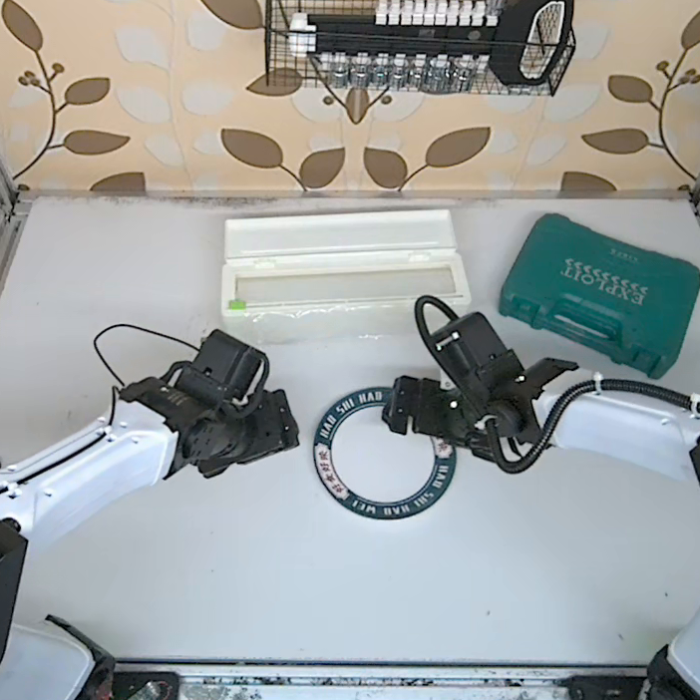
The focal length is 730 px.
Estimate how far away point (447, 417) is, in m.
0.823
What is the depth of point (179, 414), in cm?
63.2
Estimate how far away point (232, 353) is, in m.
0.697
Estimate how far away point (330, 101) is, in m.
1.125
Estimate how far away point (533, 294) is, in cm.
103.1
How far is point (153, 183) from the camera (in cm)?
125.2
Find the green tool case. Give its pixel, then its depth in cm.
(626, 302), 103.0 cm
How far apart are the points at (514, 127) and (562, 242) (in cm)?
20.1
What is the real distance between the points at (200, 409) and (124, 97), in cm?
64.2
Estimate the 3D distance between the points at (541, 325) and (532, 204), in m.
0.270
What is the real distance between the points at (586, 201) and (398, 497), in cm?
62.6
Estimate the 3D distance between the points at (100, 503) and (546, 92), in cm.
70.5
